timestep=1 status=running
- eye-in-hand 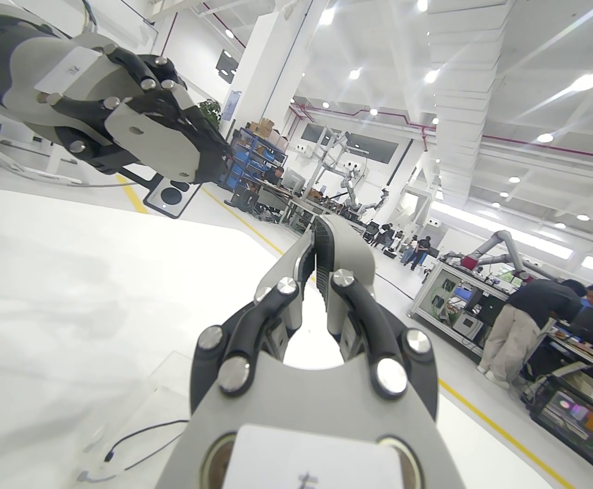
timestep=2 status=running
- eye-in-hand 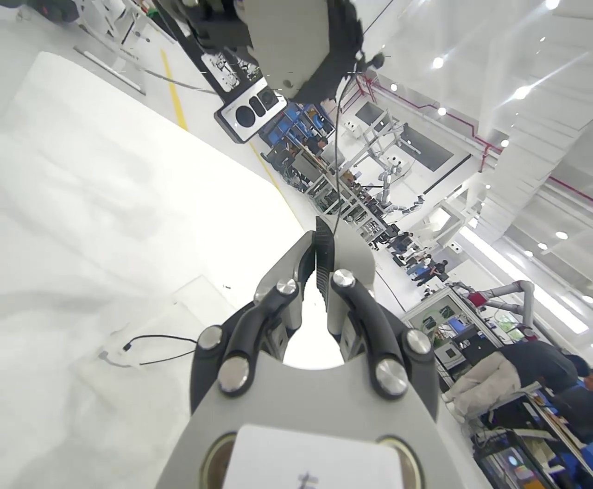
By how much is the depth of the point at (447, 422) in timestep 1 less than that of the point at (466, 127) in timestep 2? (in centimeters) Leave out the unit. 482.2
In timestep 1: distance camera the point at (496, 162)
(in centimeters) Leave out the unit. 519.8
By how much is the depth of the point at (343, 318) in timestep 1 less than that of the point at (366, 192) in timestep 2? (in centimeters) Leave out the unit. 410.5
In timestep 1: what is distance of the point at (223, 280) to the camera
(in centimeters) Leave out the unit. 46.9
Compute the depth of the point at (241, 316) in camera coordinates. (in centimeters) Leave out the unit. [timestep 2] 7.5
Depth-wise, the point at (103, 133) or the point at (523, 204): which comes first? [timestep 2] point at (103, 133)
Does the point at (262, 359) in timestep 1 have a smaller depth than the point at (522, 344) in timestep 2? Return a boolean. True
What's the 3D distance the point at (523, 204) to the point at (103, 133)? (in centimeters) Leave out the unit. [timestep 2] 692.6
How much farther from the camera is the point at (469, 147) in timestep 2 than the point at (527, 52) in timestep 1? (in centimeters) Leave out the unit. 229.2
